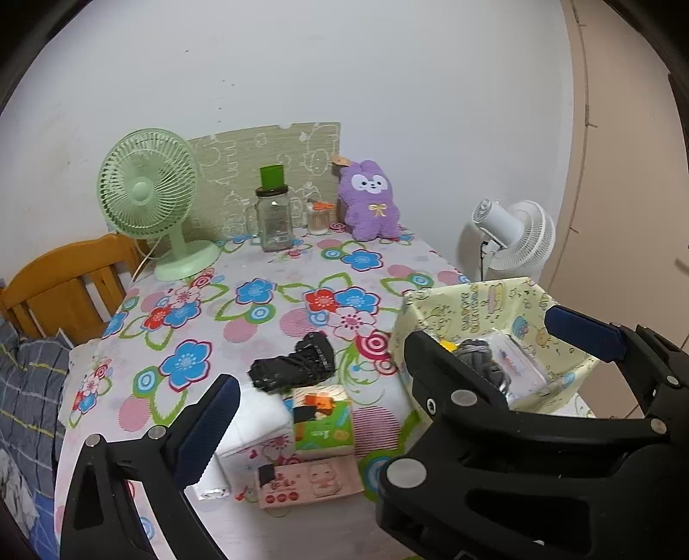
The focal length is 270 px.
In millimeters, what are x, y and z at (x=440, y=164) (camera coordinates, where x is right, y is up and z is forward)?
(285, 420, 700)

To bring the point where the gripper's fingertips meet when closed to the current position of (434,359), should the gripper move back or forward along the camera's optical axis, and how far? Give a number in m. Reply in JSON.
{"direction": "back", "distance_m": 0.045}

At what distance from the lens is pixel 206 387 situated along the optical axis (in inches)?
10.86

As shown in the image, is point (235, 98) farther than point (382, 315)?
Yes

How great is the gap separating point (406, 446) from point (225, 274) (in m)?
0.45

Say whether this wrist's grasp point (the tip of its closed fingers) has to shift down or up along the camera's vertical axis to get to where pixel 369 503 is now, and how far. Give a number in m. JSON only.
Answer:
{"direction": "down", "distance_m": 0.139}

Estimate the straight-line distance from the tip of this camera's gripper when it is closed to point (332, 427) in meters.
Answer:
0.12

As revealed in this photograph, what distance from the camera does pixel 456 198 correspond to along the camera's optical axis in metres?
0.78

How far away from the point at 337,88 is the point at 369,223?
1.224ft

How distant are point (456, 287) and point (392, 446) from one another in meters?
0.18

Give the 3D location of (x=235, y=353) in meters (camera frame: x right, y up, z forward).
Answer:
(-0.148, -0.068, 0.325)

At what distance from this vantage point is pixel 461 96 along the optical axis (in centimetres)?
57.6

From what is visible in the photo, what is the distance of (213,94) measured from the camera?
0.42 metres

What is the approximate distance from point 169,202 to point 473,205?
0.89 m

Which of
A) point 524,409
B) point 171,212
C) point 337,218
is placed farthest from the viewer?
point 337,218

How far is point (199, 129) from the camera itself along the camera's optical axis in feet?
1.53

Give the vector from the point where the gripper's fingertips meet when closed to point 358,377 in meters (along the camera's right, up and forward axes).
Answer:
(0.012, -0.053, 0.168)

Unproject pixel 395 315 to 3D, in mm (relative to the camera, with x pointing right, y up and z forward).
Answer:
(70, -21, 389)

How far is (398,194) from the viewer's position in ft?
2.38

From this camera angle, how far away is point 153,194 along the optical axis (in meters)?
0.34

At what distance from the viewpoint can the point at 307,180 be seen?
0.63 m

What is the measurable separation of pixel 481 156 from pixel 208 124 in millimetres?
822

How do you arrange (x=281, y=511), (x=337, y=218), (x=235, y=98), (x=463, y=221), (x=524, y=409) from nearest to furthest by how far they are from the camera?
1. (x=524, y=409)
2. (x=281, y=511)
3. (x=235, y=98)
4. (x=337, y=218)
5. (x=463, y=221)

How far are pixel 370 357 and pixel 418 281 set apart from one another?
0.661ft

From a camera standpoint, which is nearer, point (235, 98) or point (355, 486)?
point (355, 486)

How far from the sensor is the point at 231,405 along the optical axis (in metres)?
0.10

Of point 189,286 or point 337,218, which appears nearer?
point 189,286
